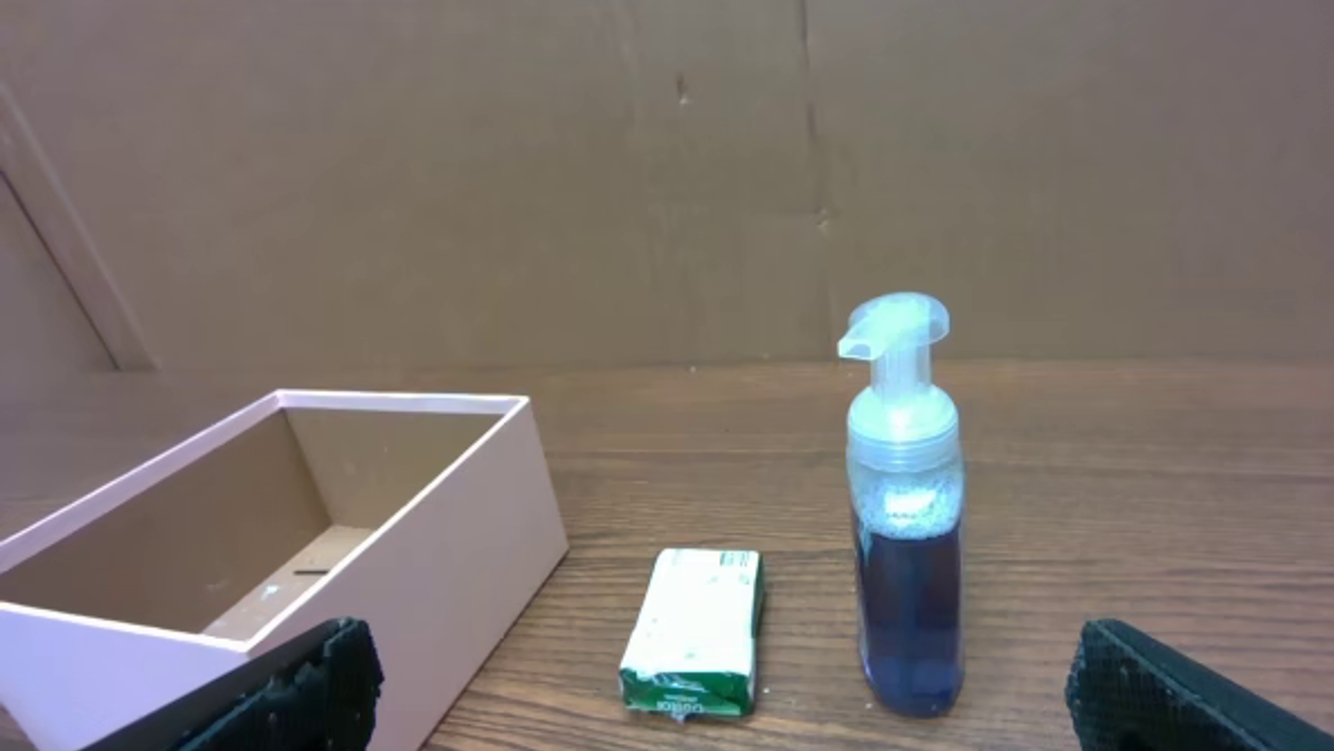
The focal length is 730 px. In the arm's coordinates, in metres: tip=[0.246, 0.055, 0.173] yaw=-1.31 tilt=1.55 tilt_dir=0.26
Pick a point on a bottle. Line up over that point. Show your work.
Bottle: pixel (903, 450)
Where the gripper would land: below the image
Gap right in the image ~ 0.058 m
Gap up in the image ~ 0.152 m
Image right, in the arm's axes = (cos(yaw), sin(yaw)) = (cos(-1.31), sin(-1.31)) = (0.258, -0.966)
Image up, in the arm's axes = (-sin(yaw), cos(yaw)) = (0.966, 0.258)
Move = gap right * image right + gap up * image up = 0.058 * (0.258, -0.966) + 0.152 * (0.966, 0.258) = (0.162, -0.017) m
Target = tip + move = (0.246, 0.055) + (0.162, -0.017) = (0.408, 0.038) m
Distance to move = sqrt(0.162**2 + (-0.017)**2) = 0.163 m
Lined up to begin with (within 0.02 m)? 0.163 >= 0.02, so no
